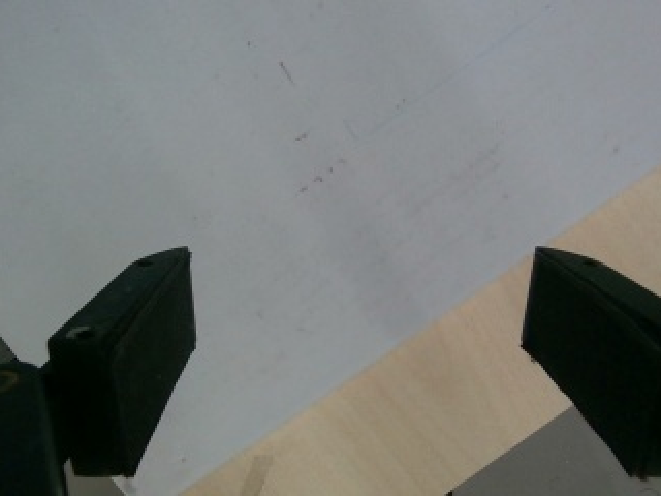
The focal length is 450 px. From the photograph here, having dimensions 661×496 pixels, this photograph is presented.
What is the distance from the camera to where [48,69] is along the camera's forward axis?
0.259 meters

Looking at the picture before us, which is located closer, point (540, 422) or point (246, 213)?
point (246, 213)

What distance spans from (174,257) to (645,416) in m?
0.086

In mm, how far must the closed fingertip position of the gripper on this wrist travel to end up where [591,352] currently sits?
53

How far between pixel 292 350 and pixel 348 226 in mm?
86

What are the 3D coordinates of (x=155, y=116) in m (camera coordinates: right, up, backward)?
(-0.105, 0.079, -0.267)

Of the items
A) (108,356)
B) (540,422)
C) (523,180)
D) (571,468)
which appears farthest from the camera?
(571,468)

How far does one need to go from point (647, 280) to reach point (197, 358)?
315 mm

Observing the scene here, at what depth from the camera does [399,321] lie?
0.951 feet

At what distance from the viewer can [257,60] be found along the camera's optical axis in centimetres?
27.0

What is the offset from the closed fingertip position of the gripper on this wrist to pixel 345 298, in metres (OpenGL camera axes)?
(0.004, -0.026, -0.173)

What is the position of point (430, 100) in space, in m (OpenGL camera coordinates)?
(0.062, 0.092, -0.280)

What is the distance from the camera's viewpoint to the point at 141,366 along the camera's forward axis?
0.241ft

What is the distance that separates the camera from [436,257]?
289 mm

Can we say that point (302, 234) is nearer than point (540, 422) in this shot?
Yes

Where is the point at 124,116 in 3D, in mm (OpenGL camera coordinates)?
(-124, 79, -265)

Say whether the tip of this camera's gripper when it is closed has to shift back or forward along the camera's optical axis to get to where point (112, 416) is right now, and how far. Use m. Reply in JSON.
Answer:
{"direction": "back", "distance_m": 0.046}

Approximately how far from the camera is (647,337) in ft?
0.220

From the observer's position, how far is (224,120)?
0.271 m

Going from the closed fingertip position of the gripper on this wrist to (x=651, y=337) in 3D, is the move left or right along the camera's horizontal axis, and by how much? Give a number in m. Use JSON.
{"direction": "right", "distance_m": 0.042}

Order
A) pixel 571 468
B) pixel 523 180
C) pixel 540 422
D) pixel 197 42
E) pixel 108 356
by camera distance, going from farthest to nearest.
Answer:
pixel 571 468 → pixel 540 422 → pixel 523 180 → pixel 197 42 → pixel 108 356

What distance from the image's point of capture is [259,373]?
0.285 m

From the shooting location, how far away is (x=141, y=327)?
7.3 cm

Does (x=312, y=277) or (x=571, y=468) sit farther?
(x=571, y=468)

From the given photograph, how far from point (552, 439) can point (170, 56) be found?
38.0 cm

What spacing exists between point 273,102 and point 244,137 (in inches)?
1.09
